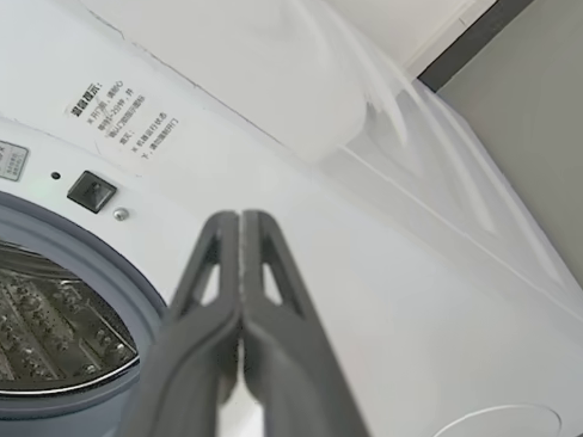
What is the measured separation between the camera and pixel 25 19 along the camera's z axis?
0.25m

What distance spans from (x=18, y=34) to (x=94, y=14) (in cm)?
3.6

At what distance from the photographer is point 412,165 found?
486 mm

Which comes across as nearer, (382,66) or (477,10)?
(382,66)

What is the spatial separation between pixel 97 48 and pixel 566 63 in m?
0.70

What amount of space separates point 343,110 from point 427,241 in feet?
0.44

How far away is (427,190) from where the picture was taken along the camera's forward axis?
1.522ft

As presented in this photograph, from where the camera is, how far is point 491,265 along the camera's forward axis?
444 millimetres

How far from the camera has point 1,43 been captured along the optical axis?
25.8 centimetres

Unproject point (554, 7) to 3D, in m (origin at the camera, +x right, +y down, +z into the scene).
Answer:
(0.373, -0.301, 0.862)

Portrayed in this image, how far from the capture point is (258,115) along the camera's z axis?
320 millimetres

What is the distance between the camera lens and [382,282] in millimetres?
384

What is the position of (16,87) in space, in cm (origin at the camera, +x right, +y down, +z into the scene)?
(-13.4, -6.4, 27.3)

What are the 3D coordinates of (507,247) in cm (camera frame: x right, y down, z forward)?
(18.0, 2.4, 51.8)

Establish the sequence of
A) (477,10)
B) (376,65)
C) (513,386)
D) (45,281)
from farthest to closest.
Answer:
(477,10), (45,281), (376,65), (513,386)

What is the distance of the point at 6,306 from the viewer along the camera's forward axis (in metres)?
0.77

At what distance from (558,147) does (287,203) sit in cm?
52.6

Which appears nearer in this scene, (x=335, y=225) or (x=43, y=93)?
(x=43, y=93)

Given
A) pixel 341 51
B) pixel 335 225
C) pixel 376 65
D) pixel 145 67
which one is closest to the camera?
pixel 145 67

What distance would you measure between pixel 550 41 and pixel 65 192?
2.420ft

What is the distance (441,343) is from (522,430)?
0.501ft

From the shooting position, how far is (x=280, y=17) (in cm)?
52.3

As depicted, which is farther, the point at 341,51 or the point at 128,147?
the point at 341,51
